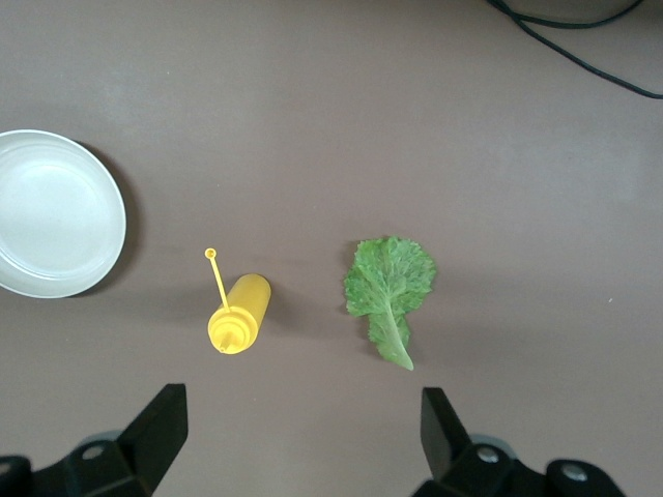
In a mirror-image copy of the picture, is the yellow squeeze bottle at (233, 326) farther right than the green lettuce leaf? yes
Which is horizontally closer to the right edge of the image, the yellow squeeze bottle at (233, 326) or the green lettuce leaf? the green lettuce leaf
